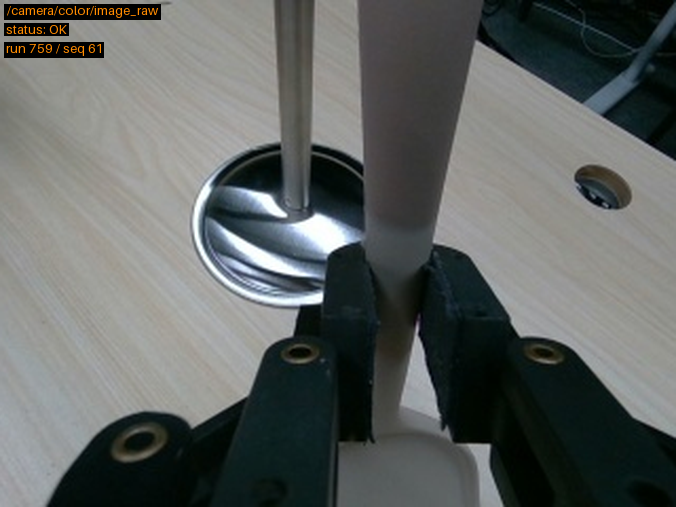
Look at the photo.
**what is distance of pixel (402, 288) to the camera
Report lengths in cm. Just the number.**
9.5

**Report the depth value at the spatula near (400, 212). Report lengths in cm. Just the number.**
8.2

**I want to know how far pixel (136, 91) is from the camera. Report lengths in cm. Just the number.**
40.1

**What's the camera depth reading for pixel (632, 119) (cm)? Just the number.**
141.3

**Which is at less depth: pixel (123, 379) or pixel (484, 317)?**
pixel (484, 317)

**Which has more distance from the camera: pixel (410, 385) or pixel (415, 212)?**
pixel (410, 385)

